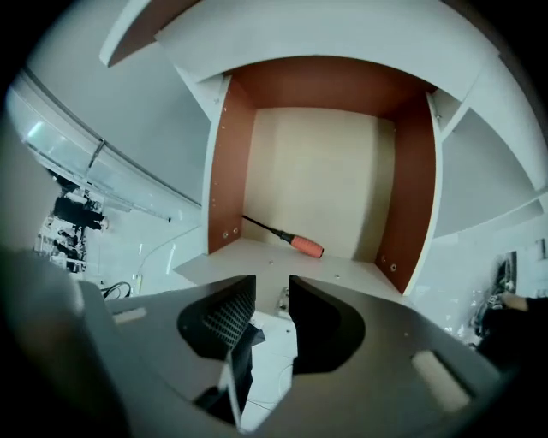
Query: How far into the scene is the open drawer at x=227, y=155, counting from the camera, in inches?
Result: ~7.1 inches
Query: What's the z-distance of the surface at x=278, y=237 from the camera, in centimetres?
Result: ~23.0 centimetres
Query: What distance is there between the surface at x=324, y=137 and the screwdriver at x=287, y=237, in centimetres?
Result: ~18.2 centimetres
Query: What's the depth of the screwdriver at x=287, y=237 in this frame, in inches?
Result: ~8.7 inches
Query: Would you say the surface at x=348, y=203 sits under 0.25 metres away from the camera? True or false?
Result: true
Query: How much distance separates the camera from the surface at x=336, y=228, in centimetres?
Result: ~20.0 centimetres
